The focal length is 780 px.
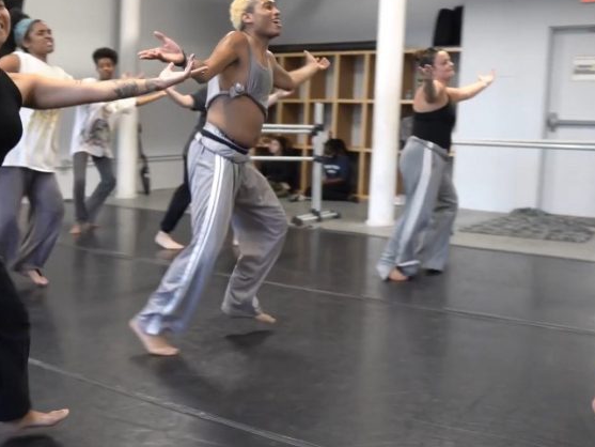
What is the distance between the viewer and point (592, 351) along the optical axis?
332cm

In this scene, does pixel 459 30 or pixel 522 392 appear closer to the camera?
pixel 522 392

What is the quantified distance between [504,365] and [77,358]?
167 cm

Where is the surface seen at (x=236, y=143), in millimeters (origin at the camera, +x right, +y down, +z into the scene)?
(-249, -326, 3193)

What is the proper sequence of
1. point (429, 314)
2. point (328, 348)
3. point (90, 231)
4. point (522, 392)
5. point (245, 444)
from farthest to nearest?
point (90, 231) > point (429, 314) > point (328, 348) > point (522, 392) > point (245, 444)

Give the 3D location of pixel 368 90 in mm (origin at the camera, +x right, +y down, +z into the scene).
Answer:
(828, -1564, 9160)

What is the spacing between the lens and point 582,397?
2750mm

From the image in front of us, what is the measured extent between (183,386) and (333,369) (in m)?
0.59

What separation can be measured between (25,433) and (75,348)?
0.90 meters

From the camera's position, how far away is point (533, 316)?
3.94 meters

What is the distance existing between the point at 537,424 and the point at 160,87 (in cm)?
158

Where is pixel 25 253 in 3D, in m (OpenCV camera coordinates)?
(-1.48, 0.16, 4.24)

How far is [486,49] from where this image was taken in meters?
8.17

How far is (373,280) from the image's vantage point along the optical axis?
4685 millimetres

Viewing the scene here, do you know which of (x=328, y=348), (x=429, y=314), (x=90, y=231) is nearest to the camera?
(x=328, y=348)

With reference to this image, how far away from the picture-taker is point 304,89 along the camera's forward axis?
9732mm

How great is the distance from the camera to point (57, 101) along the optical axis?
87.3 inches

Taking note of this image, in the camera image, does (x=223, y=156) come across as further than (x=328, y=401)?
Yes

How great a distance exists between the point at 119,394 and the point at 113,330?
2.69 feet

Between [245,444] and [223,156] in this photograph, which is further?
[223,156]

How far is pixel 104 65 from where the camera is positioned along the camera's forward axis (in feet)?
19.7

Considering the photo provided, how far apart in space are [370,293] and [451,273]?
2.84 feet

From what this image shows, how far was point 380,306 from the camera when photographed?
13.3 feet
